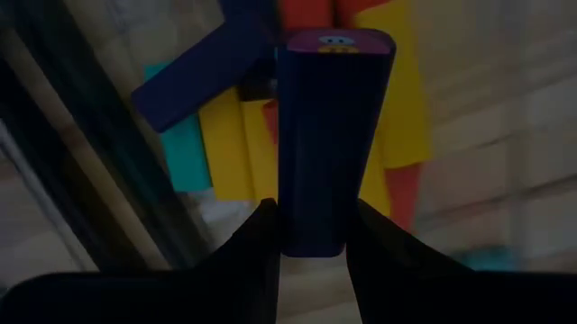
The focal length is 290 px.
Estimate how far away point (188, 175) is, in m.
0.18
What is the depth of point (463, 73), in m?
0.16
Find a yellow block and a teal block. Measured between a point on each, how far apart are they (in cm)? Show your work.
Yellow block: pixel (219, 113), depth ≈ 16.0 cm
Teal block: pixel (181, 139), depth ≈ 16.8 cm
Offset across the image ≈ 2.7 cm
Depth offset = 16.8 - 16.0 = 0.8 cm
Straight-line distance = √(offset across the image² + depth offset²) = √(2.7² + 0.8²) = 2.8 cm
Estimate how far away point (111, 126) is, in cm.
17.1
